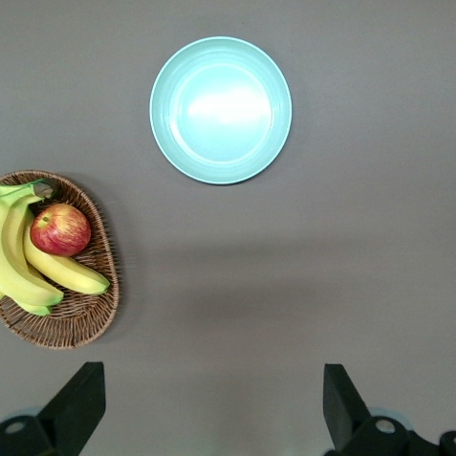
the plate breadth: 20cm
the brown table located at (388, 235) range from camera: 56cm
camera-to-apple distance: 51cm
